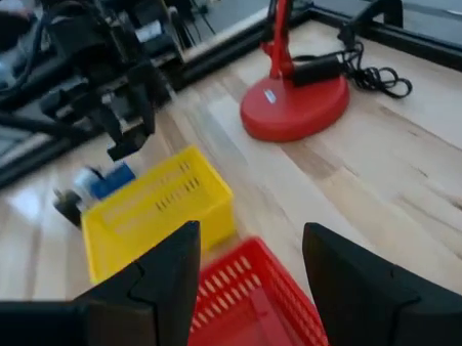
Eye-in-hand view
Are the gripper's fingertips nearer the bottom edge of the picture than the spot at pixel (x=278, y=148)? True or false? True
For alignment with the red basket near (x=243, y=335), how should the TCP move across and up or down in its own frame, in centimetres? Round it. 1 centimetre to the right and 16 centimetres down
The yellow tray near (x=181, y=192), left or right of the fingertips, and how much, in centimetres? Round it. 6 centimetres to the left
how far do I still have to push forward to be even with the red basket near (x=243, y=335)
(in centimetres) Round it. Around 12 centimetres
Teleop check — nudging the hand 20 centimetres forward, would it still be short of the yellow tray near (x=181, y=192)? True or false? True
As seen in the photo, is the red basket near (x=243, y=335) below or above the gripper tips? Below
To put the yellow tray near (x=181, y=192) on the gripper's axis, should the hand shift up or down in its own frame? Down
